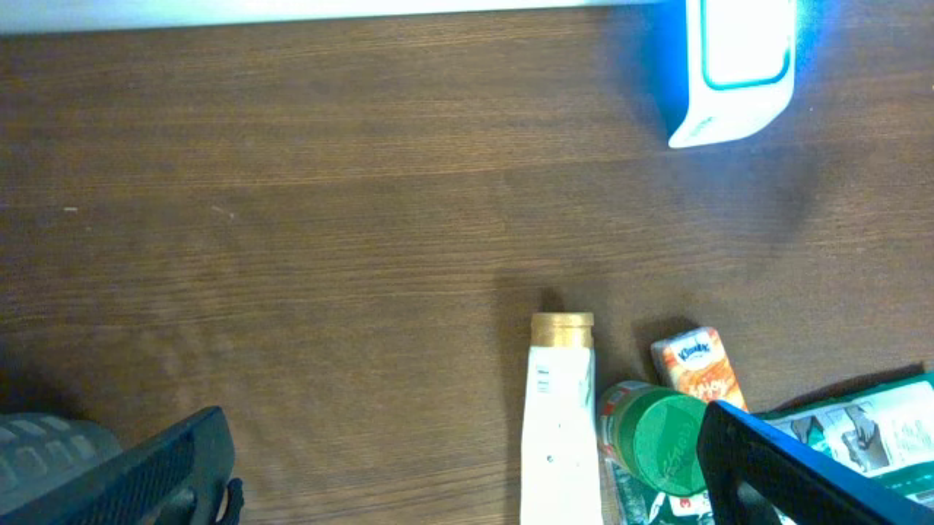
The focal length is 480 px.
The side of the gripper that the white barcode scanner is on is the right.
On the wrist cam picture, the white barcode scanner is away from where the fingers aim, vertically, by 0.060m up.
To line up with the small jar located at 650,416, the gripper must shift right.
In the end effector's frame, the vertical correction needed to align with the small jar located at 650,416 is 0.154m down.
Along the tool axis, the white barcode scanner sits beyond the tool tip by 0.325m.
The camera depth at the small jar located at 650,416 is 0.310m.
